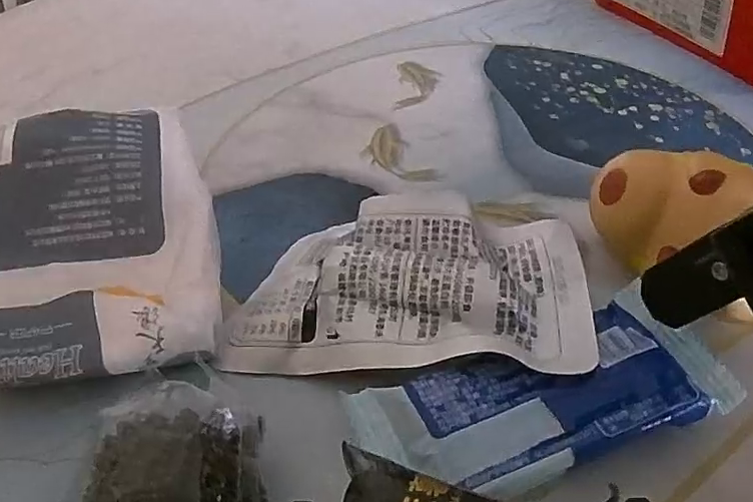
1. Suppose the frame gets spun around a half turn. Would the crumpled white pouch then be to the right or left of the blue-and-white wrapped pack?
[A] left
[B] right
[B]
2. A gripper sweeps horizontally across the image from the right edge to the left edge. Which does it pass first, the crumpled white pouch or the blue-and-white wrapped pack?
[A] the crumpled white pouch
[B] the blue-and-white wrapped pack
[B]
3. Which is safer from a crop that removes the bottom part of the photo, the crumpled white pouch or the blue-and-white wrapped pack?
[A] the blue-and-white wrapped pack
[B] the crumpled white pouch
[B]
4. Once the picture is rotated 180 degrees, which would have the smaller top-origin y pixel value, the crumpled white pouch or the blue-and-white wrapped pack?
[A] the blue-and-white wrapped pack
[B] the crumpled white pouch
[A]
